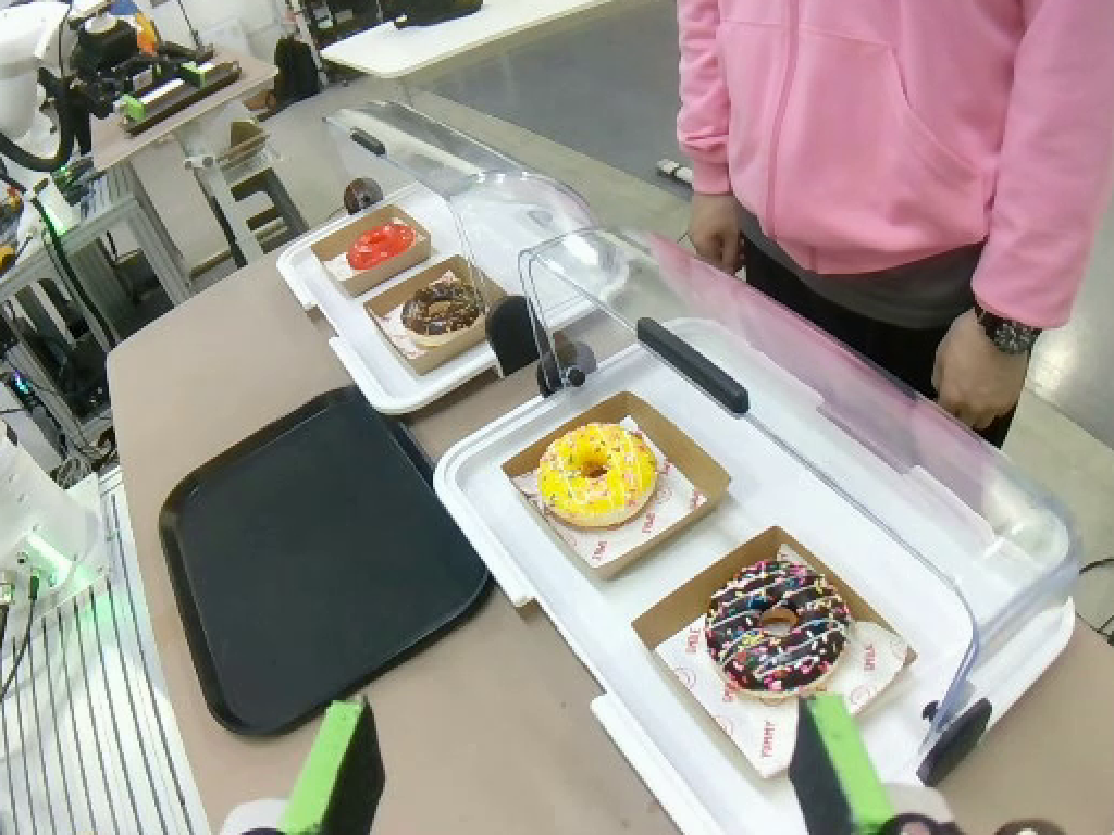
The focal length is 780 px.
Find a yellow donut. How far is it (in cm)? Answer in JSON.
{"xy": [595, 479], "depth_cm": 61.5}
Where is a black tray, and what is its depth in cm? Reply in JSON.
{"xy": [320, 559], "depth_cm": 66.2}
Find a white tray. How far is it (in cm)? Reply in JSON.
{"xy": [740, 816], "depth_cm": 43.2}
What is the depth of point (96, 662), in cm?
83.3
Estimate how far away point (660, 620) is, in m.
0.522
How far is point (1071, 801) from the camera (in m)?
0.381
